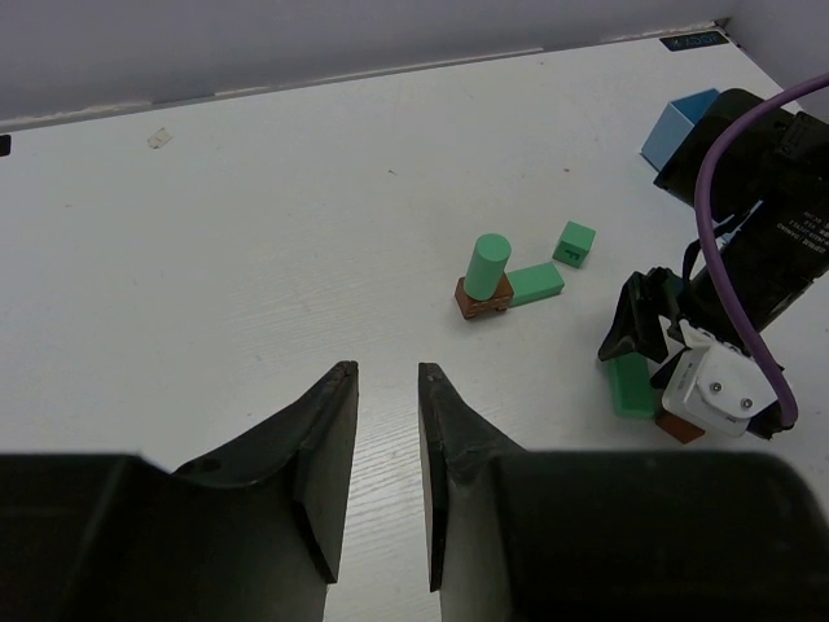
Should the hand be moved left or right to match up with the green rectangular block at pixel <534, 284>? Right.
Operator check: the brown block at pixel <499, 303> left or right of TCP? Right.
What is the depth gap between the gripper fingertips and the green cylinder, along the approach direction only in meters? 0.221m.
Give the depth of the brown block at pixel <499, 303> relative to the camera. Measure in meters. 0.472m.
How far does the green cylinder sit to either side of the jaws in meters? 0.076m to the right.
